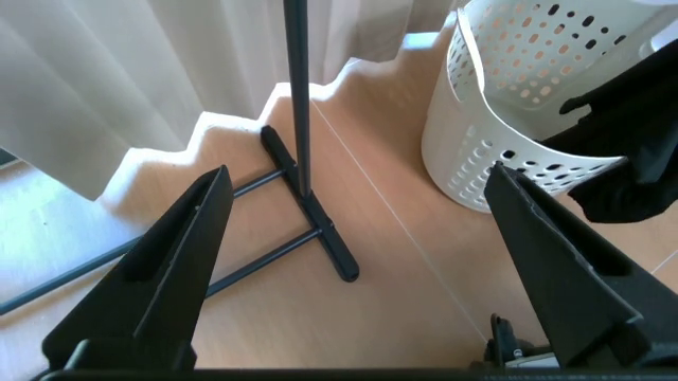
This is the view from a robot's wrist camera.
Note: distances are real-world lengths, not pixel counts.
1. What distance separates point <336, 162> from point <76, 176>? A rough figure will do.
21 inches.
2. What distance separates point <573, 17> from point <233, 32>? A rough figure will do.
26 inches.
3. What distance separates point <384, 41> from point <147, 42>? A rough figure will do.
21 inches.
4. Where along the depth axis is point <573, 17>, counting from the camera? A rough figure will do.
27 inches.
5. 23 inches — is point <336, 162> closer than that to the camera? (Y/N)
N.
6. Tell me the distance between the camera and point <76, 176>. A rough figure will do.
26 inches.
